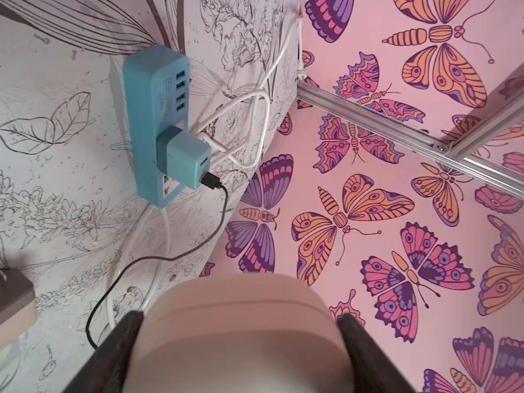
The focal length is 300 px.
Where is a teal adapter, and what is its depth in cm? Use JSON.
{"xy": [170, 156], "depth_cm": 26.9}
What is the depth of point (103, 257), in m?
0.328
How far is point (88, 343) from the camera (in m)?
0.379
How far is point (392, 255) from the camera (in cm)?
69.3
